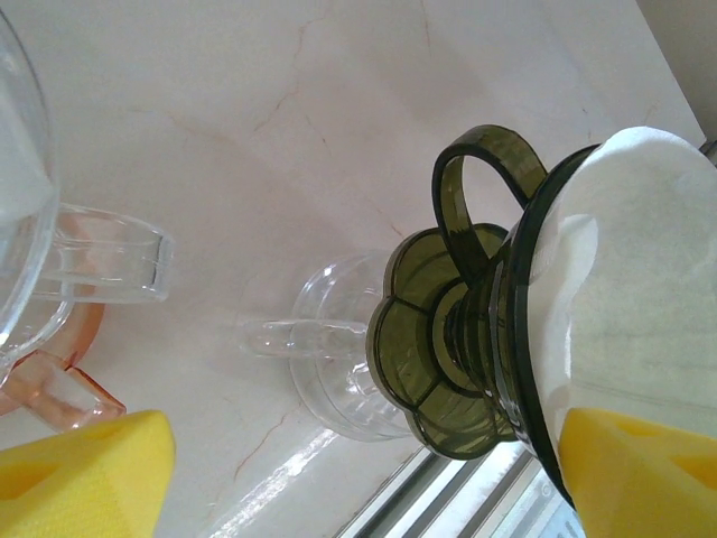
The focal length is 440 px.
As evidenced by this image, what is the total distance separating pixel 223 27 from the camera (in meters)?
0.261

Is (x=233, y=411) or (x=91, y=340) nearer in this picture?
(x=91, y=340)

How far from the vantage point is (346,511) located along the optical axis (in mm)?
247

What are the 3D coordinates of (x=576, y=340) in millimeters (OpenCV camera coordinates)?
(78, 26, 156)

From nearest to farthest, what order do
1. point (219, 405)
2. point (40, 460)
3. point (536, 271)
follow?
point (40, 460)
point (536, 271)
point (219, 405)

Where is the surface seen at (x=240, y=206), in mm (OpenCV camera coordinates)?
(-67, -35, 248)

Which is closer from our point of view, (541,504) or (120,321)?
(120,321)

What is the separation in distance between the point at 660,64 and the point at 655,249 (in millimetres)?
471

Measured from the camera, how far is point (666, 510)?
6.3cm

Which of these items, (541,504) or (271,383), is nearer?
(271,383)

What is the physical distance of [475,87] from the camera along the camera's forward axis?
34.7 centimetres

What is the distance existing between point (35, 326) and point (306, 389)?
134 mm

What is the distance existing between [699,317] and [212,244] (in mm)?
215

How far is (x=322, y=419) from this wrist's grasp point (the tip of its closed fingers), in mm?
165

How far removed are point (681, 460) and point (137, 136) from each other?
253 millimetres

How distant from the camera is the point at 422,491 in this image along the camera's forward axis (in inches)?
10.67

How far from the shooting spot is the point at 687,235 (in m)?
0.136

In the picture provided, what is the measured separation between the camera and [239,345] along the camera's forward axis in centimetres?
23.6

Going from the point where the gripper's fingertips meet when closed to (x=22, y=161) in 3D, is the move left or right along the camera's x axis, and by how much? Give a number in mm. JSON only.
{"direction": "left", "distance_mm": 46}

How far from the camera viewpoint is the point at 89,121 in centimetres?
22.1

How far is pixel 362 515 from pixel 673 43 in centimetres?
61.3

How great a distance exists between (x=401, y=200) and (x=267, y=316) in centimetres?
12.0

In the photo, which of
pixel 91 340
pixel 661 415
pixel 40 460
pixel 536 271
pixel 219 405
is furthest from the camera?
pixel 219 405

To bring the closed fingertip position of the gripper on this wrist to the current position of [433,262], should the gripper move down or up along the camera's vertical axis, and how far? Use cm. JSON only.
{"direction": "up", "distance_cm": 3.7}

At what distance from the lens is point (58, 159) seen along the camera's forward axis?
0.693ft

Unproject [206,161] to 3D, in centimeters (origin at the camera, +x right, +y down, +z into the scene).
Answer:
(-8.5, -5.9, 24.4)

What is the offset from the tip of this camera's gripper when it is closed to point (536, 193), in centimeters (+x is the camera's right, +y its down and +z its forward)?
(4.0, -5.3, 1.1)
